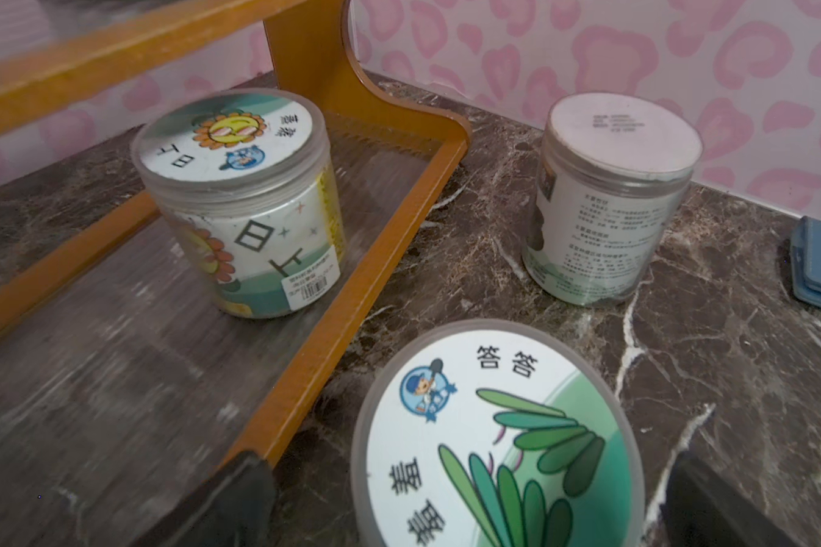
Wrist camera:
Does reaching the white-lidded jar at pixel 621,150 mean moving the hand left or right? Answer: right
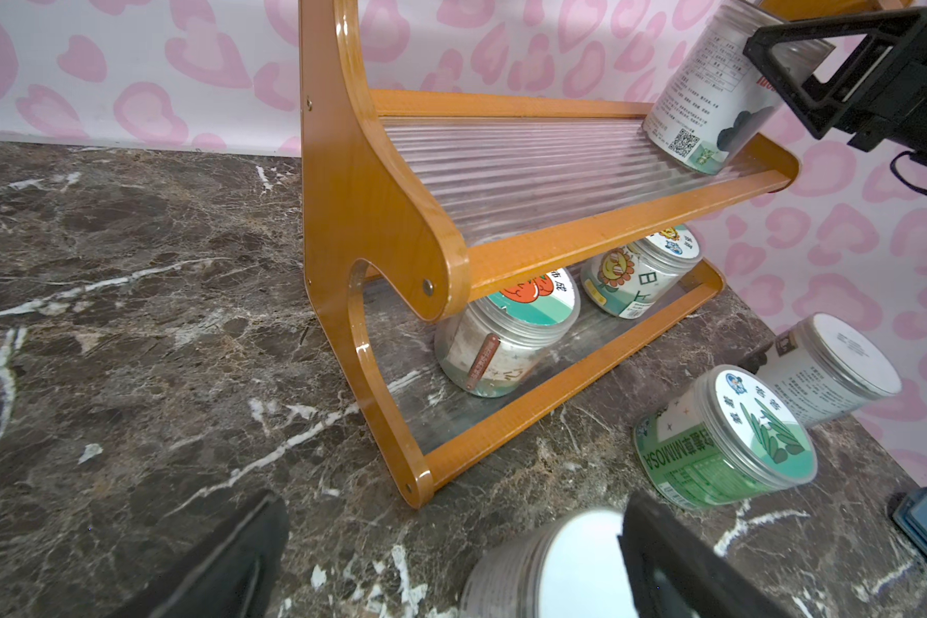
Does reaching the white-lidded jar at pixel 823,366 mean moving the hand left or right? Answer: right
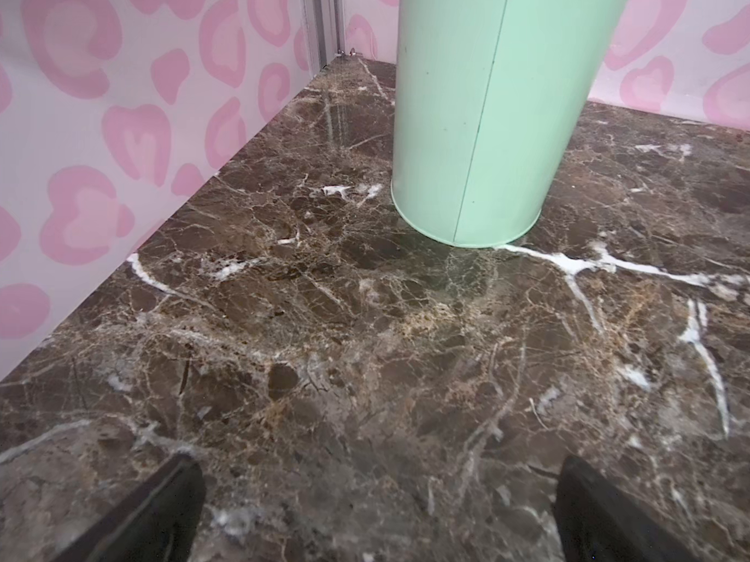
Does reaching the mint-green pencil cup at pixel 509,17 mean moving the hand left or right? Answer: right
